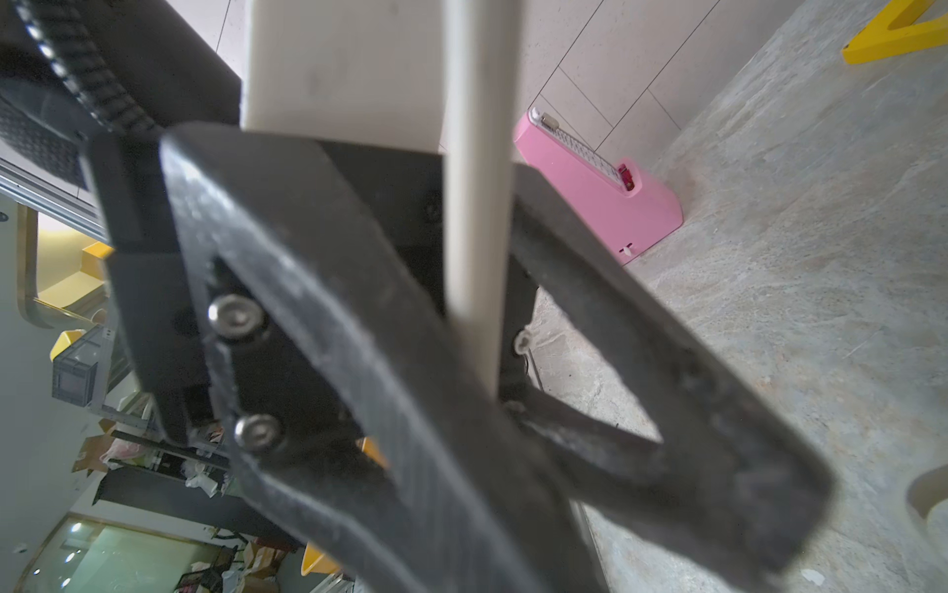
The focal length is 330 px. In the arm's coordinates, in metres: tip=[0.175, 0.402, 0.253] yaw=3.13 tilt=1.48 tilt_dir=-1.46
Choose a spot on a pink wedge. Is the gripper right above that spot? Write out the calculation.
Pink wedge: at (604, 195)
Going straight down, the gripper lands at: (461, 504)
Error right in the picture ≈ 0.083 m
Error up in the picture ≈ 0.338 m
Picture right, in the arm's axes = (cos(yaw), sin(yaw)) = (cos(3.13), sin(3.13)) = (-1.000, 0.012)
Picture up, in the arm's axes = (-sin(yaw), cos(yaw)) = (-0.012, -1.000)
Move = error right × picture right + error up × picture up = 0.083 × (-1.000, 0.012) + 0.338 × (-0.012, -1.000) = (-0.087, -0.337) m
New position = tip + move = (0.175, 0.402) + (-0.087, -0.337) = (0.088, 0.065) m
Length of the move = √((-0.087)² + (-0.337)²) = 0.348 m
Lined up (within 0.02 m)? 0.348 ≥ 0.02, so no
